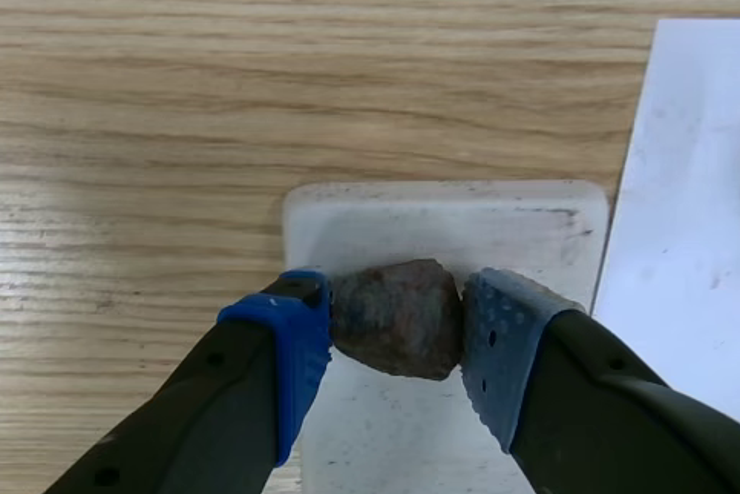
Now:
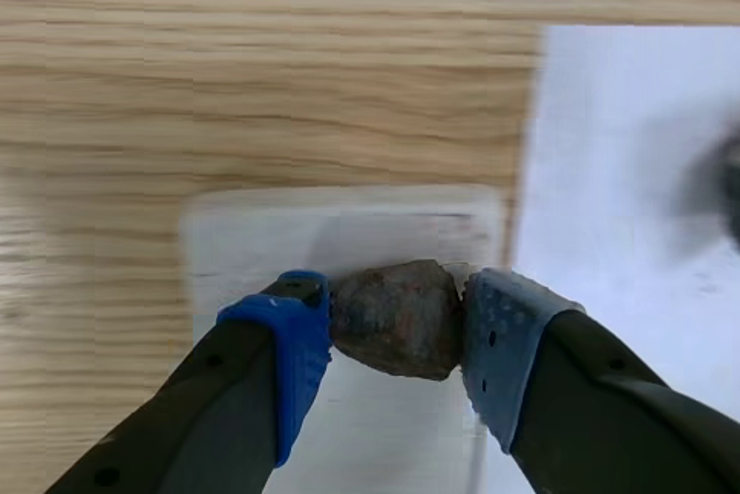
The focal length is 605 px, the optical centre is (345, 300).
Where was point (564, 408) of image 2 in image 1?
on the gripper
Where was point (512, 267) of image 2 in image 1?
[604, 264]
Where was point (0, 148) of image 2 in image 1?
[105, 139]
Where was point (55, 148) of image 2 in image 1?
[159, 139]
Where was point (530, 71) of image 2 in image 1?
[643, 66]
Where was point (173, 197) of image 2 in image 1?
[271, 189]
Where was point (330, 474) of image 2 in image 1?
[411, 469]
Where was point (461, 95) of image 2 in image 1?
[566, 90]
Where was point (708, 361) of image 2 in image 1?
out of view
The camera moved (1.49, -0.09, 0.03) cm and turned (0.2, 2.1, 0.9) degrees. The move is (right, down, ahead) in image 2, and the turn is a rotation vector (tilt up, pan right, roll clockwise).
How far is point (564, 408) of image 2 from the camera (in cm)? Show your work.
In image 1: it moves with the camera, so can't triangulate
Estimated depth ~ 10.4 cm
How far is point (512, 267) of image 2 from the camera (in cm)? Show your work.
In image 1: (604, 264)
Lens distortion: small
With the camera's turn undone = (604, 264) rotated by (-0.2, -2.1, -0.9) degrees = (578, 263)
Parallax in x = 578 - 512 = 66 px
Pixels from centre = 578 - 345 = 233 px
Depth = (focal length * move right - pixels from centre * move ahead) / parallax = (605 * 1.49 - 233 * 0.03) / 66 = (901.45 - 6.99) / 66 = 894.46 / 66 = 13.6 cm
